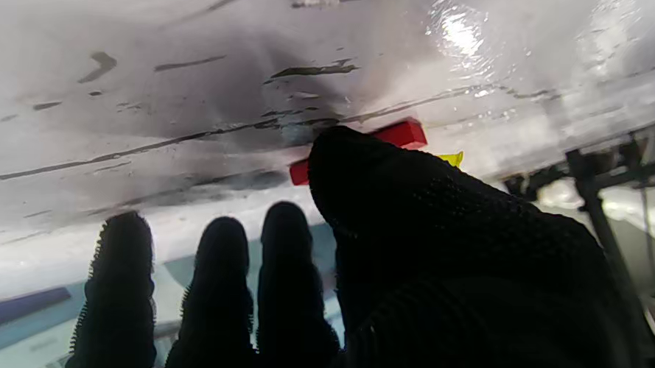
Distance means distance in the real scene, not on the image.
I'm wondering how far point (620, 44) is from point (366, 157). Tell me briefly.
Estimated: 89 millimeters.
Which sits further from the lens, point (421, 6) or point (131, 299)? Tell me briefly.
That's point (131, 299).
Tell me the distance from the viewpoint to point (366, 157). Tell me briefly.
Somewhere near 71 millimeters.
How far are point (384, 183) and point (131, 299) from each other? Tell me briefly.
I get 74 millimeters.
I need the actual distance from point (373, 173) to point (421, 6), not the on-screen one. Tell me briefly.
It comes to 26 millimeters.
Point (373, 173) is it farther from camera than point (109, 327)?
No
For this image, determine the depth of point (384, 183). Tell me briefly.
Maybe 65 millimeters.
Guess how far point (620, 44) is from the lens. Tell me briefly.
The depth is 110 millimeters.
